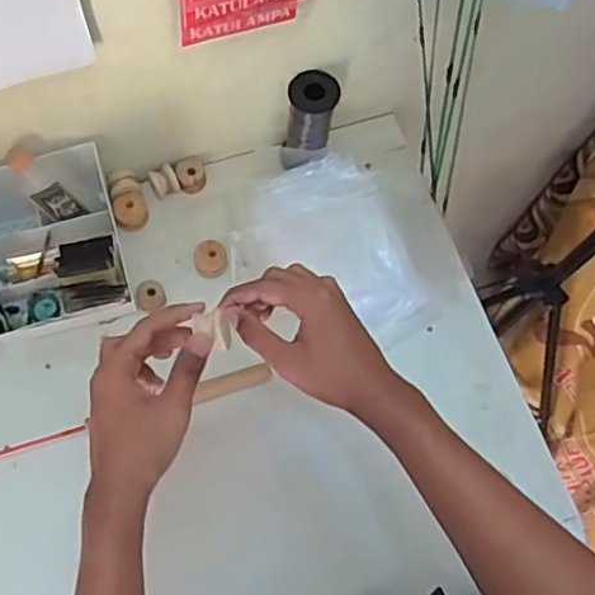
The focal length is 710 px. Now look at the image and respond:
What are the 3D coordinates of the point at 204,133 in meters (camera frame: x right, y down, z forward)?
(-0.099, -0.173, 0.743)

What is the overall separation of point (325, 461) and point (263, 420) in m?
0.076

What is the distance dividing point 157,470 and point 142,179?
378 millimetres

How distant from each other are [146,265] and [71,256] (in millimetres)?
107

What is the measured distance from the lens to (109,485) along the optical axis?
43.8cm

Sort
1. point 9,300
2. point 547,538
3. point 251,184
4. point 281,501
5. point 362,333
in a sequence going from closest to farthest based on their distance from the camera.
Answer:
1. point 547,538
2. point 362,333
3. point 281,501
4. point 9,300
5. point 251,184

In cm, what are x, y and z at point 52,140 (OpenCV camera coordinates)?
(-23.0, -14.7, 64.1)

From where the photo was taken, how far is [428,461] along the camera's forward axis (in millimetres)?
465

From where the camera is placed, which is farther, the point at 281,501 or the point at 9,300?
the point at 9,300

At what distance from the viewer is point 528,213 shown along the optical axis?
122.6 cm

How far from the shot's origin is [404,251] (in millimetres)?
720

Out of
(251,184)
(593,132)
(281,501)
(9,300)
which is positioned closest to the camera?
(281,501)

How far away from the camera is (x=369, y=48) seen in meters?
0.698

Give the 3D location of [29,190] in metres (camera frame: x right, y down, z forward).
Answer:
(-0.254, -0.101, 0.646)

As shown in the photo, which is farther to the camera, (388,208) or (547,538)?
(388,208)

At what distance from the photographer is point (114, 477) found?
1.444ft

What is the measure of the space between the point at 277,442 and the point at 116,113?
32.8 centimetres

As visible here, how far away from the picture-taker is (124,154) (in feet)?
2.357

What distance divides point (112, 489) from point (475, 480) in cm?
22.4

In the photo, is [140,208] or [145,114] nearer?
[145,114]

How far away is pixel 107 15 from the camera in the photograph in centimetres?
53.6

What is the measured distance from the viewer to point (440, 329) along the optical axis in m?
0.723

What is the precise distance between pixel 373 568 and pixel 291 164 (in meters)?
0.414
